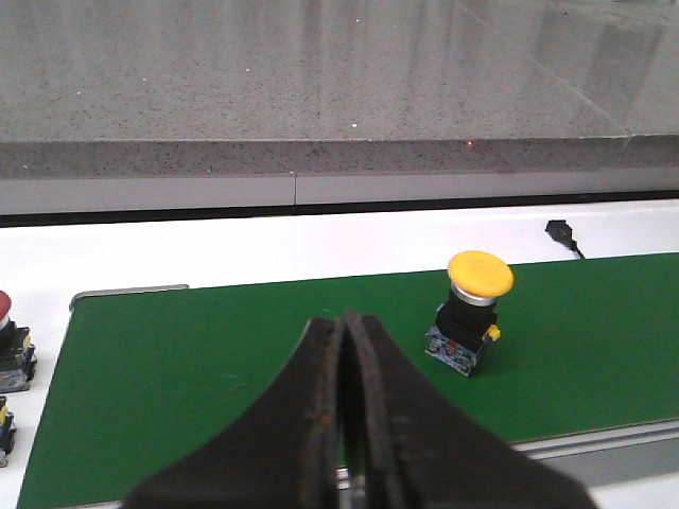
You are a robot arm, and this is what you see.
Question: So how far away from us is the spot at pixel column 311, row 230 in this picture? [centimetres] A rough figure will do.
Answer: 57 centimetres

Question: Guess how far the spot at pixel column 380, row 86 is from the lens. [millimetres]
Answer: 661 millimetres

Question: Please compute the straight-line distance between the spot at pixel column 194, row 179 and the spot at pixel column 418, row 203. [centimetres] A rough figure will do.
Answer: 26 centimetres

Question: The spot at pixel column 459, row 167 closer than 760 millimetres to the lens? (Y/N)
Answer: Y

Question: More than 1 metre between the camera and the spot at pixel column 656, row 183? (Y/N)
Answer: N

